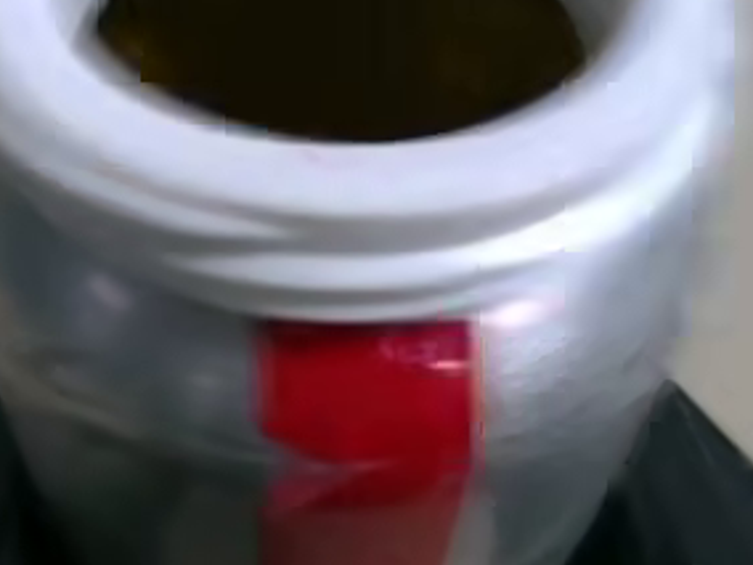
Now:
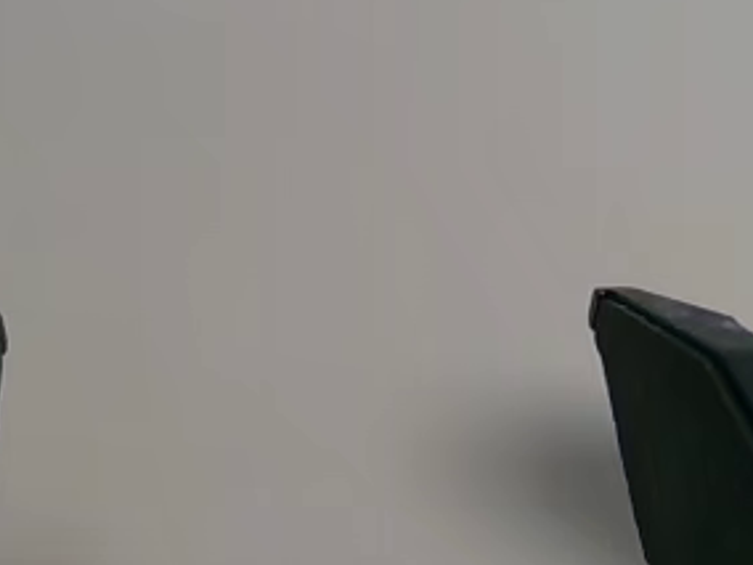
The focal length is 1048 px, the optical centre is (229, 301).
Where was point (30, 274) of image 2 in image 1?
out of view
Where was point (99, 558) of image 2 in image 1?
out of view
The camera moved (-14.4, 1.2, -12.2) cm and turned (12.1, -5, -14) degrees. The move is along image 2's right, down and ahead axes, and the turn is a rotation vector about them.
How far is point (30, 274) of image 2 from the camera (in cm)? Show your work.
In image 1: out of view, so can't triangulate
Depth ≈ 31.8 cm
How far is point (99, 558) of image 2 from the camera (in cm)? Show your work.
In image 1: out of view, so can't triangulate
Depth ≈ 24.5 cm
